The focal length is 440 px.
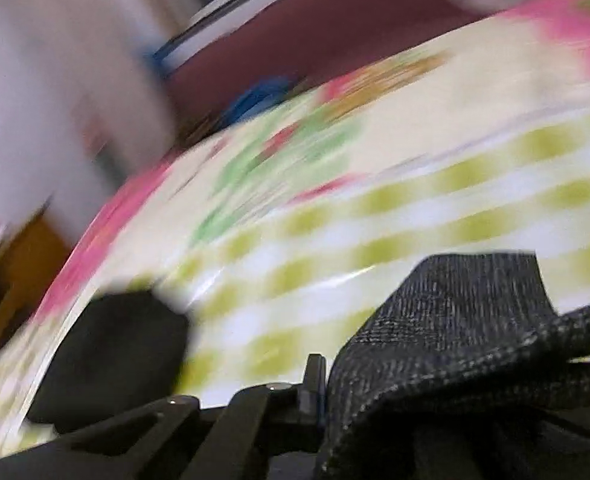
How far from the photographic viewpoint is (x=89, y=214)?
7.288 ft

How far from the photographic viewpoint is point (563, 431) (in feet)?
0.213

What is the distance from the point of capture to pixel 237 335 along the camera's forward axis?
480mm

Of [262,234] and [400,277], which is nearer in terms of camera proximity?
[400,277]

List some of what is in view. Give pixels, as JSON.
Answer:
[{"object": "pants", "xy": [464, 329]}]

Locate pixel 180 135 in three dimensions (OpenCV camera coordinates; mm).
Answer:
(-583, -527, 2188)

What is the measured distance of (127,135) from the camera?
226.6 cm

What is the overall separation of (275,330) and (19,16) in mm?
2703

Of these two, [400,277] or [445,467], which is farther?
[400,277]

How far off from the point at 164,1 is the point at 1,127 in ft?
3.587

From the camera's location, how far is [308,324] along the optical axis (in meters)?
0.431

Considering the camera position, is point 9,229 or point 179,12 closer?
point 9,229

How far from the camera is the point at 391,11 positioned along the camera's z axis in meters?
1.740

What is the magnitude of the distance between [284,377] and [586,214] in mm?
317

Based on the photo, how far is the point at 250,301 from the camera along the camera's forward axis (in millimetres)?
516

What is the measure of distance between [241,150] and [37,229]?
96.8 cm

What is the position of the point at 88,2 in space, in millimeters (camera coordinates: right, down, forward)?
(-1133, -1284, 2004)

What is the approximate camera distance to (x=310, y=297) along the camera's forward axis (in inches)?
18.22
